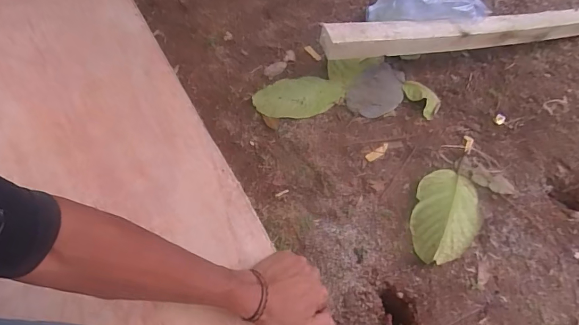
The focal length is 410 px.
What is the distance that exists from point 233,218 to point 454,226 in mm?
362

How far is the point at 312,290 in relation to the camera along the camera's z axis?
483mm

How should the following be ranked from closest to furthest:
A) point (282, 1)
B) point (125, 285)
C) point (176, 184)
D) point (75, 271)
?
1. point (75, 271)
2. point (125, 285)
3. point (176, 184)
4. point (282, 1)

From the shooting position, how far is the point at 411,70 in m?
0.88

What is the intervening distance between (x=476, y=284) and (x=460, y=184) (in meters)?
0.17

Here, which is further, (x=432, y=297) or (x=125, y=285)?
(x=432, y=297)

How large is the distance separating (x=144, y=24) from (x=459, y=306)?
73.8 cm

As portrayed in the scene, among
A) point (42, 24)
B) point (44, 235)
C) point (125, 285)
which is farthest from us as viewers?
point (42, 24)

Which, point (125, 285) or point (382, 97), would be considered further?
point (382, 97)

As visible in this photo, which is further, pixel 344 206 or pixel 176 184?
pixel 344 206

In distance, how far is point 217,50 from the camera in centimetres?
91.9

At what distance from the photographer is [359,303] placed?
0.61 metres

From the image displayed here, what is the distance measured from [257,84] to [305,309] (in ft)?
1.69

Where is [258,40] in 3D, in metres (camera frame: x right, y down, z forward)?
(-0.071, -0.278, 0.938)

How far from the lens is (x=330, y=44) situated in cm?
73.0

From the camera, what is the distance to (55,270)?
319 mm

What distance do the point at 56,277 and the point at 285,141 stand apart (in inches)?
19.57

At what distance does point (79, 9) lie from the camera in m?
0.82

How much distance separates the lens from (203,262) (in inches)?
17.14

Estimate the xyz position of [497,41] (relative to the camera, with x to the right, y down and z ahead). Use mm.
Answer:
(418, -244, 829)

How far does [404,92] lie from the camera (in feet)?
2.71

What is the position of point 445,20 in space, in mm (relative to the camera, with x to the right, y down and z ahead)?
(297, -271, 787)

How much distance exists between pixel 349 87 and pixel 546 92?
15.96 inches
